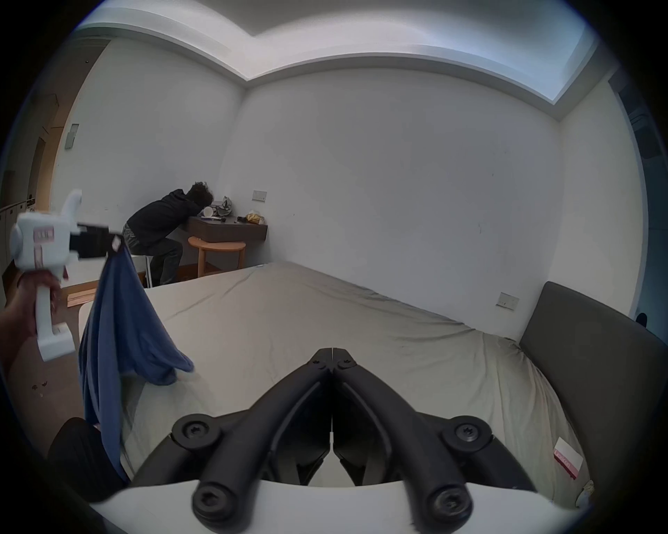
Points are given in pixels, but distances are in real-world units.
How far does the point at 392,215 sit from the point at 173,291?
1.346 meters

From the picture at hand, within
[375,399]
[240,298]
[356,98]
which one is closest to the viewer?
[375,399]

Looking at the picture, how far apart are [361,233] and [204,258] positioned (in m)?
1.104

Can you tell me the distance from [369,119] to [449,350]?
5.254 feet

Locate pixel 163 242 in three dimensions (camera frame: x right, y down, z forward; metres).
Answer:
(-1.358, -0.202, 1.182)

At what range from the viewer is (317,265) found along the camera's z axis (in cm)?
154.4

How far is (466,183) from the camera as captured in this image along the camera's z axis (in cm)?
104.1

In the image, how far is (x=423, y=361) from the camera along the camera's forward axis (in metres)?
0.694

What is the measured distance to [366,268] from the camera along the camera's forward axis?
139.5 centimetres

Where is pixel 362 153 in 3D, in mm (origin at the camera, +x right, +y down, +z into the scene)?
(205, -830, 1278)

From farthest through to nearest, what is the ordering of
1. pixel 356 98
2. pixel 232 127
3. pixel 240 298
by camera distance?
1. pixel 232 127
2. pixel 356 98
3. pixel 240 298

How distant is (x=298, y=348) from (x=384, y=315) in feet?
1.896

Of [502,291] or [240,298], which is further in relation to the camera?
[502,291]

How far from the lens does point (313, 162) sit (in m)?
1.431

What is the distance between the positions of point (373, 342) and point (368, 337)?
33mm

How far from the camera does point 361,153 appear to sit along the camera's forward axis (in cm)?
128.0

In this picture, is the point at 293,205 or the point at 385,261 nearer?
the point at 385,261

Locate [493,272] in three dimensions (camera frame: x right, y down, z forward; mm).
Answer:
(1065, 33, 1047)

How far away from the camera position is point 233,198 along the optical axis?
1.834 metres

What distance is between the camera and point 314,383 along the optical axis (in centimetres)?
7.8

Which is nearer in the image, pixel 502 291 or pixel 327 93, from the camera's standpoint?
pixel 502 291

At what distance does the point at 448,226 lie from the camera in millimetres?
1136

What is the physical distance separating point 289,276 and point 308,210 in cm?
56.4
